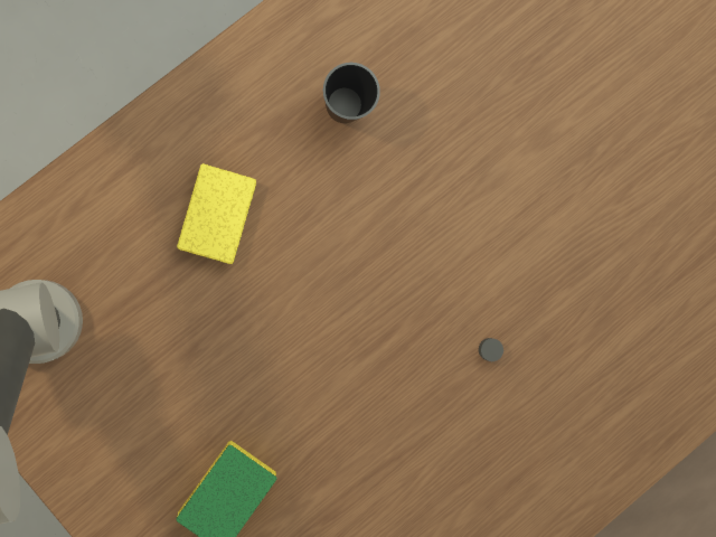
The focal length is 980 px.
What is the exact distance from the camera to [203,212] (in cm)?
123.1

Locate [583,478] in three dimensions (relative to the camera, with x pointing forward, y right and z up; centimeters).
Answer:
(130.2, 29.8, -27.8)

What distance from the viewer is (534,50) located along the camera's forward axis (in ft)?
4.292

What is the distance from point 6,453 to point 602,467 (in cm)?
80.1

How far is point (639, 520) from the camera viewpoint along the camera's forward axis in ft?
4.109

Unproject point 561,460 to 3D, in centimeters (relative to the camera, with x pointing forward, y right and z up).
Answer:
(129.9, 26.8, -25.3)

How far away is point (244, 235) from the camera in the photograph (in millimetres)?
1261

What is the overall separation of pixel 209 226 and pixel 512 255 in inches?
15.65

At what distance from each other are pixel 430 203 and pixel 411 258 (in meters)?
0.078

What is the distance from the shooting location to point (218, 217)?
1.233 m

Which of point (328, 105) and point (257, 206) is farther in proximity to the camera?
point (257, 206)

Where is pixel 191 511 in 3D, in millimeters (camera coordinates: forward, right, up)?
(1209, -204, -299)

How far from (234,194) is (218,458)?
0.330 metres

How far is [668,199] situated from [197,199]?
625mm

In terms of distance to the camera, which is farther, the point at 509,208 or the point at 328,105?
the point at 509,208

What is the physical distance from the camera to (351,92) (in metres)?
1.276

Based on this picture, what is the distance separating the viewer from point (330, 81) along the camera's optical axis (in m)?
1.211

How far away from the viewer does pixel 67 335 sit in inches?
47.26

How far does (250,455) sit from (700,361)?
61.3cm

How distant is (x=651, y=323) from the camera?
4.321 feet
